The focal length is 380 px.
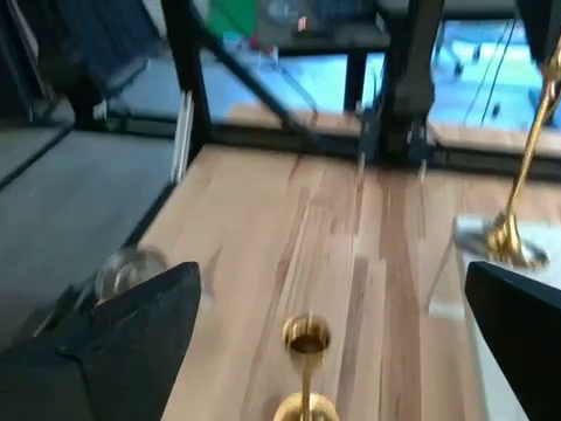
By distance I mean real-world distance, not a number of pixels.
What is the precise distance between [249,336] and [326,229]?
7.90 inches

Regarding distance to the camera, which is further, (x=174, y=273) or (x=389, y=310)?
(x=389, y=310)

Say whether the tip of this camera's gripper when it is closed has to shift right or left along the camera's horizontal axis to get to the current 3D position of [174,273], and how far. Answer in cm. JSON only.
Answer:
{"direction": "left", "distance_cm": 4.4}

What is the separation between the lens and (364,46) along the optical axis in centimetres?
98.0

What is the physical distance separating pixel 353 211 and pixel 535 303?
527 millimetres

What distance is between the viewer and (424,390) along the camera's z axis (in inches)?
15.48

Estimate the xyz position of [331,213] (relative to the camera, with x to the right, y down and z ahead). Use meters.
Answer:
(0.082, 0.005, 0.598)

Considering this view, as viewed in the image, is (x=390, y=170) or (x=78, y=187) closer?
(x=390, y=170)

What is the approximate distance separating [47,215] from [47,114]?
3.610 feet

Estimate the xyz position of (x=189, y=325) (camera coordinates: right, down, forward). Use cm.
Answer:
(-2.3, 3.0, 10.0)

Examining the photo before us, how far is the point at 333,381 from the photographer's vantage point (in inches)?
16.02

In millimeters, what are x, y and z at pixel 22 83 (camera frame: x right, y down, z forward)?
(-1611, -795, 2456)

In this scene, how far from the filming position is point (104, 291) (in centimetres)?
40.8

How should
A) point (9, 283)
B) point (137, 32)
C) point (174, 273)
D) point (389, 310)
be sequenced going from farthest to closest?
point (137, 32)
point (9, 283)
point (389, 310)
point (174, 273)

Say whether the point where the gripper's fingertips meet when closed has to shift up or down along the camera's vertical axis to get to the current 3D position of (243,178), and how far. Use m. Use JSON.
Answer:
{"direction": "up", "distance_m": 0.075}

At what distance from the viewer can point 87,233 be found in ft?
5.840

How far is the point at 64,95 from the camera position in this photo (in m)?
0.735

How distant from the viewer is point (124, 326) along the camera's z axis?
0.070 meters

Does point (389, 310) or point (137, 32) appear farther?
point (137, 32)

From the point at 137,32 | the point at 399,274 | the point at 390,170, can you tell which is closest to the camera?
the point at 399,274

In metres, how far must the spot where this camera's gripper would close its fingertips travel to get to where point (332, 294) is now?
0.394

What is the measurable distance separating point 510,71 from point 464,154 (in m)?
2.845

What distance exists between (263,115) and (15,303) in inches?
52.40

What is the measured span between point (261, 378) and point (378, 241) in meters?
0.254

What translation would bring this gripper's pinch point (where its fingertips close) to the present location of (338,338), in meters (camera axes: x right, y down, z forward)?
(0.051, 0.133, 0.335)

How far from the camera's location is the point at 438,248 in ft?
1.750

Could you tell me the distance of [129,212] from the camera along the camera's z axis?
1.870 meters
